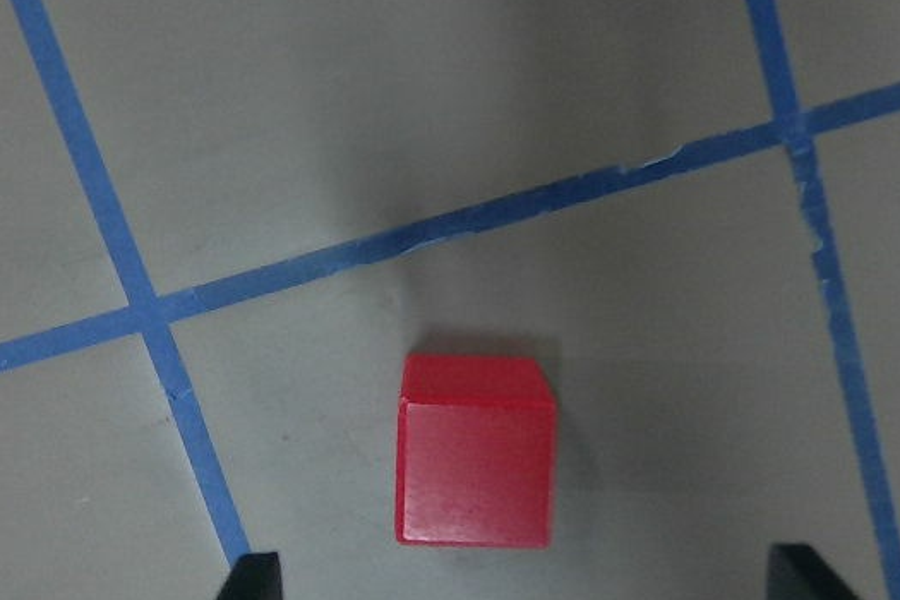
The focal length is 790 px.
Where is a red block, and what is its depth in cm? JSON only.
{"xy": [477, 450], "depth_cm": 23.6}
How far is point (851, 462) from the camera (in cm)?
29.8
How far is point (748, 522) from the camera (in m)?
0.301
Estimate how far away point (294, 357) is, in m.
0.283
